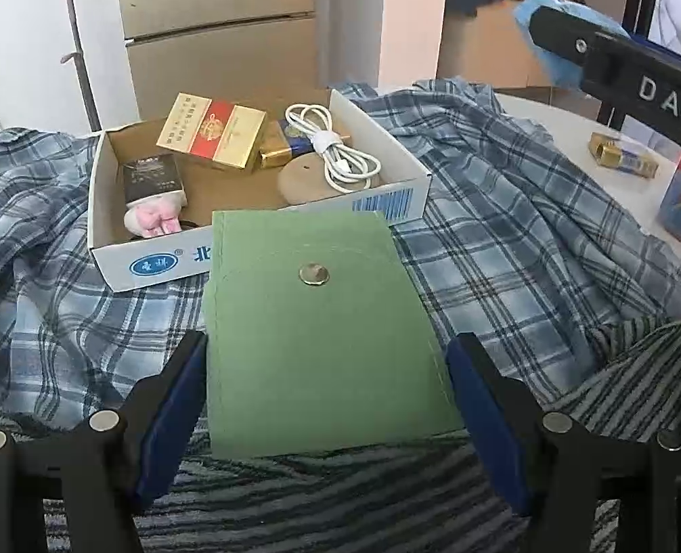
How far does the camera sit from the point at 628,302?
244 mm

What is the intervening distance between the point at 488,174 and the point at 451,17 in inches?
49.47

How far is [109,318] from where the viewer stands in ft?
0.79

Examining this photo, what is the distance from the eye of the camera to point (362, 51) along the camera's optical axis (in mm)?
1323

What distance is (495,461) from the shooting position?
0.08 metres

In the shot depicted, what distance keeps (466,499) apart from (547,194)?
0.892 feet

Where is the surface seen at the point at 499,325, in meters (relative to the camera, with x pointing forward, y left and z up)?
(0.251, -0.101, -0.033)

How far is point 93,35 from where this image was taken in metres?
1.15

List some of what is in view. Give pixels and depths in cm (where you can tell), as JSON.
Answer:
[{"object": "white cable", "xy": [332, 160]}, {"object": "flat green pouch", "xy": [325, 327], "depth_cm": 12.5}, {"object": "pink soft toy", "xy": [155, 219], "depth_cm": 27.2}, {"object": "striped grey cloth", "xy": [332, 537], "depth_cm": 13.9}, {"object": "white cardboard box", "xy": [173, 264], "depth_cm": 25.2}, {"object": "red cigarette pack", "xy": [212, 130], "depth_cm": 33.6}]

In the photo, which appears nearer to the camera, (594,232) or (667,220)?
(594,232)

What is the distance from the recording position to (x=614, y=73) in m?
0.09

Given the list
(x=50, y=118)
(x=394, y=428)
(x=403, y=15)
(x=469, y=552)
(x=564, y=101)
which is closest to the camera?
(x=394, y=428)

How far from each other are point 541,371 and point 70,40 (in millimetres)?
1700

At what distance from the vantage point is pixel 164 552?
12.3 cm

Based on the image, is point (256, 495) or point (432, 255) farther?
point (432, 255)

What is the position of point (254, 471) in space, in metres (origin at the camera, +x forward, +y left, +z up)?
(0.157, 0.035, -0.082)

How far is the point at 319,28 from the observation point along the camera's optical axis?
1498 mm

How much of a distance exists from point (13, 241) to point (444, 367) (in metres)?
0.31
